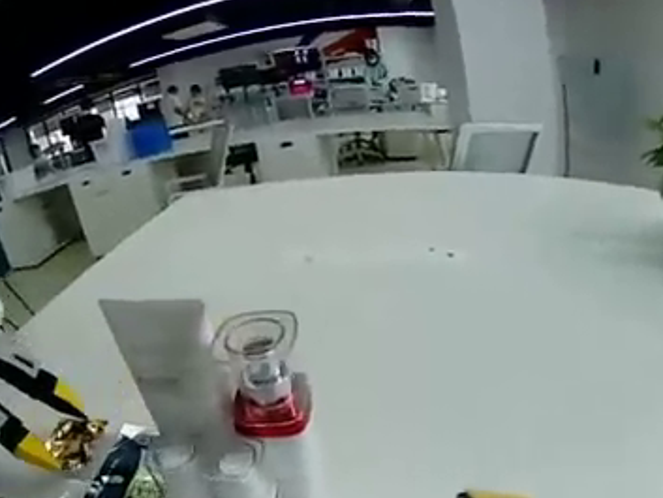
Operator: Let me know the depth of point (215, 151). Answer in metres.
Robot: 2.27
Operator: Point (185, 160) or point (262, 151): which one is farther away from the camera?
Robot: point (185, 160)
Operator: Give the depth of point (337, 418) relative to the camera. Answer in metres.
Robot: 0.33
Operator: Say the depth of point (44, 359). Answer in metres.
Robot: 0.43
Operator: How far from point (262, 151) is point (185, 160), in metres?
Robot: 0.76
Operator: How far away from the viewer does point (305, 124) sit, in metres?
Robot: 3.03
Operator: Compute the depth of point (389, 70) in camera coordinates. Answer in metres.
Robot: 5.18
